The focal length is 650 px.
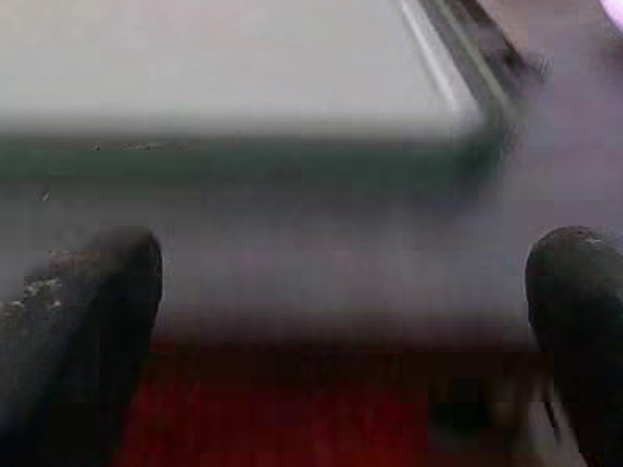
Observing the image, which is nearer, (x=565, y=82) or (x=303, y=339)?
(x=303, y=339)

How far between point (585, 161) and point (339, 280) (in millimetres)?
113

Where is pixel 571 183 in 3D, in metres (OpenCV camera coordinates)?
(0.089, -0.017, 0.219)

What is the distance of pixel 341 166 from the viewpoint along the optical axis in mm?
196

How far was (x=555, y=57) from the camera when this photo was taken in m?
0.311

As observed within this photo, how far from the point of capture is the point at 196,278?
17.5 cm

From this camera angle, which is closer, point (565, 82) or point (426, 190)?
point (426, 190)

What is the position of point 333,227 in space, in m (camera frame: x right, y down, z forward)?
(0.007, -0.002, 0.194)

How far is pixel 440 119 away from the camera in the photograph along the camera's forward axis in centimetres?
21.1

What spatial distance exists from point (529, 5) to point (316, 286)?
0.927 ft

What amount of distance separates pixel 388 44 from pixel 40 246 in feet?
0.530

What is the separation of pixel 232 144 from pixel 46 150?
5.5cm

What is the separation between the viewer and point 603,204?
210 mm

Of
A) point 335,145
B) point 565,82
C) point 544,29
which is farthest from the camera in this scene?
point 544,29

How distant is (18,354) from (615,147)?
0.234 meters

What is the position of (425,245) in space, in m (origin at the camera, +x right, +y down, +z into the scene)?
(0.034, 0.004, 0.191)

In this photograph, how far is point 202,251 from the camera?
0.183 m

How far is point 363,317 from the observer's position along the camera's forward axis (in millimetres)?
170

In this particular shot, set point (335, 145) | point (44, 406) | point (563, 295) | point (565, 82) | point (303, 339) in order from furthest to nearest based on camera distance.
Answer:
point (565, 82) → point (335, 145) → point (303, 339) → point (563, 295) → point (44, 406)

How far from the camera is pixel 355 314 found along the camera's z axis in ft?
0.559

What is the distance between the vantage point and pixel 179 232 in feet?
0.614

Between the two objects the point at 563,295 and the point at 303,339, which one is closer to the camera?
the point at 563,295
